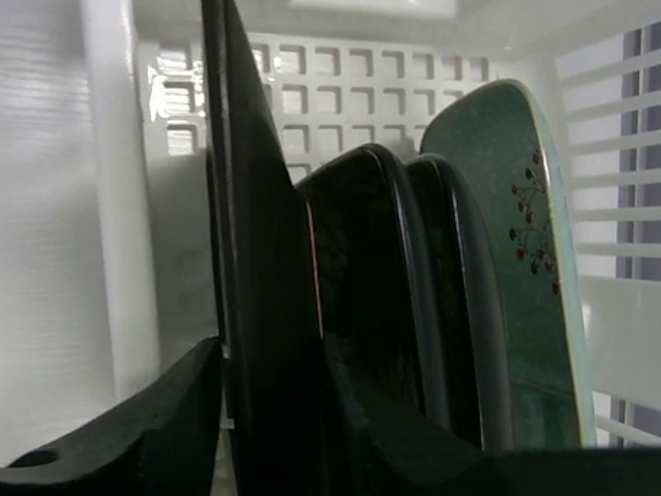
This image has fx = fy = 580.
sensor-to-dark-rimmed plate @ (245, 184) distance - 11.4 cm.
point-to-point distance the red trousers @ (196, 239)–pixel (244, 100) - Not in the image.
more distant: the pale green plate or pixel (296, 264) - The pale green plate.
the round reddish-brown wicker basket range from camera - No round reddish-brown wicker basket in this image.
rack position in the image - (361, 83)
